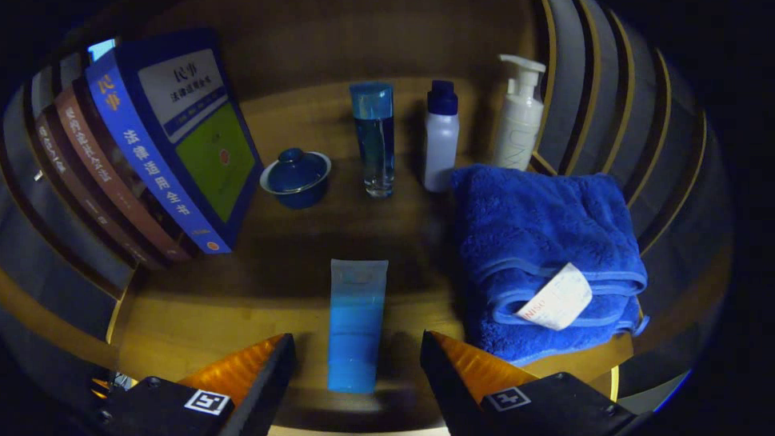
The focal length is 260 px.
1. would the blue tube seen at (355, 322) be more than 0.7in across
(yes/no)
yes
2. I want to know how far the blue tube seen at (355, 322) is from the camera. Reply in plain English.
Somewhere near 7.0in.
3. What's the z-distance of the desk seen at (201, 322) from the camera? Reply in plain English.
Roughly 7.6in from the viewpoint.
